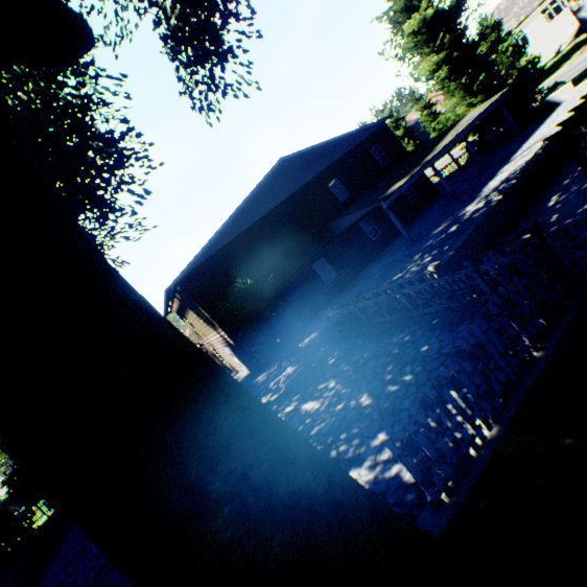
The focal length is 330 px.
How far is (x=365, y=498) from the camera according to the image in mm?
2880

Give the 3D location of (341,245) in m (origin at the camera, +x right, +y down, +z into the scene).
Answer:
(3.16, -3.20, 22.82)

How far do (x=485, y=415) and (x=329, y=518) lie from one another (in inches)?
147

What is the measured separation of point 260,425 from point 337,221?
20189 millimetres

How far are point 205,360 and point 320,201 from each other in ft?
70.2

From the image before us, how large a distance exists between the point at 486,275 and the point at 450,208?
14.0 metres

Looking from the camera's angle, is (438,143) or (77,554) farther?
(438,143)

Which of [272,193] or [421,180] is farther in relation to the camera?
[421,180]

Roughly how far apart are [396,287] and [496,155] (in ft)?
65.3

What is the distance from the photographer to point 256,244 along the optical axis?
20.6 meters

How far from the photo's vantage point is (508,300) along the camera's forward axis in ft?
19.0

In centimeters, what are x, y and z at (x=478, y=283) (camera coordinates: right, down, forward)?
(423, -22, 788)

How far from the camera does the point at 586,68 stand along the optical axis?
26965mm

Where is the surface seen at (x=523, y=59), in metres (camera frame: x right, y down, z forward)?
(25.81, -26.37, 39.52)

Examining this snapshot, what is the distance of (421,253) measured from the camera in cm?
1632

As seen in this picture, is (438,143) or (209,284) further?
(438,143)

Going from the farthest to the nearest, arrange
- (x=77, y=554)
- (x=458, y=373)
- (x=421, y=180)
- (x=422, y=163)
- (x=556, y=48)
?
(x=556, y=48)
(x=421, y=180)
(x=422, y=163)
(x=77, y=554)
(x=458, y=373)

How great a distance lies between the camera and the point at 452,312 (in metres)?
9.08

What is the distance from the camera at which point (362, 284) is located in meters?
19.5

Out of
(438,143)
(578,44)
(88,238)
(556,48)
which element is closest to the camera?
(88,238)

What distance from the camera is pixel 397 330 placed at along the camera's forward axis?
1070cm

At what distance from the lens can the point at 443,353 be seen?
783 centimetres

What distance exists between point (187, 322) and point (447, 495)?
24.1 metres
